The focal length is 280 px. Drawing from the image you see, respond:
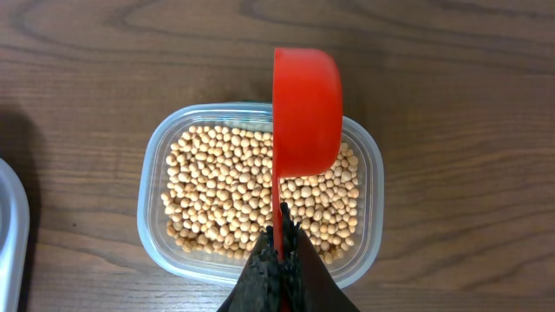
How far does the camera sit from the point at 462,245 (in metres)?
0.238

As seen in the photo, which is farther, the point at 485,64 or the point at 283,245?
the point at 485,64

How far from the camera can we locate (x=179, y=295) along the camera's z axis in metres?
0.247

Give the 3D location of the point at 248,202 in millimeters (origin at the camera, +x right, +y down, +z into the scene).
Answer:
(-19, 34, 197)

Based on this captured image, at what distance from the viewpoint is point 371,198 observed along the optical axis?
0.184 m

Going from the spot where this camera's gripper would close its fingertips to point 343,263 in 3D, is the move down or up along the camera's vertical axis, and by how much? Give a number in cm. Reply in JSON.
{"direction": "down", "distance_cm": 3.7}

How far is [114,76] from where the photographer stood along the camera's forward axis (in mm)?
277

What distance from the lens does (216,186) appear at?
202 millimetres

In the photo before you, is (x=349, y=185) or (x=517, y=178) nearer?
(x=349, y=185)

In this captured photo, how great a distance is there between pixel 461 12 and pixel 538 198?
0.595 feet

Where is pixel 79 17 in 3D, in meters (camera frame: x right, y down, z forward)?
(-0.202, -0.141, 0.287)

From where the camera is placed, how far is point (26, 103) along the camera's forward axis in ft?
0.913

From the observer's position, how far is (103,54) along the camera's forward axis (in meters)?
0.280

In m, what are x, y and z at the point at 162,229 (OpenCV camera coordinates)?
(-0.077, 0.051, 0.192)

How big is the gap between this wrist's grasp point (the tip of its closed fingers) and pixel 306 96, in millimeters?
78

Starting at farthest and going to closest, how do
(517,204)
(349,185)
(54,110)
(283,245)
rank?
(54,110), (517,204), (349,185), (283,245)

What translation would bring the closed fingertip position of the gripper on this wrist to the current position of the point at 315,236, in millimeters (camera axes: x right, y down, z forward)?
(29, 23, 105)

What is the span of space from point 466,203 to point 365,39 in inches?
6.84

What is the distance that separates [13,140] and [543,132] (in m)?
0.495

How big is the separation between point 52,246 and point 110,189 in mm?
74

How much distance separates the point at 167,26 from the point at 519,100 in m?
0.339

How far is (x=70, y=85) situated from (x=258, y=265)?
0.301 meters

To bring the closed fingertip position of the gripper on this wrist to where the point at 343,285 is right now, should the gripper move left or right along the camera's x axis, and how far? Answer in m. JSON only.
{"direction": "right", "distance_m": 0.044}

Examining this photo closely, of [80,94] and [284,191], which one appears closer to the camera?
[284,191]

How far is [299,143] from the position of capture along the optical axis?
136 mm

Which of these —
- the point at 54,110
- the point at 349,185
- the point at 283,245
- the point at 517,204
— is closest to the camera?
the point at 283,245

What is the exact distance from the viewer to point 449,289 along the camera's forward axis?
234 millimetres
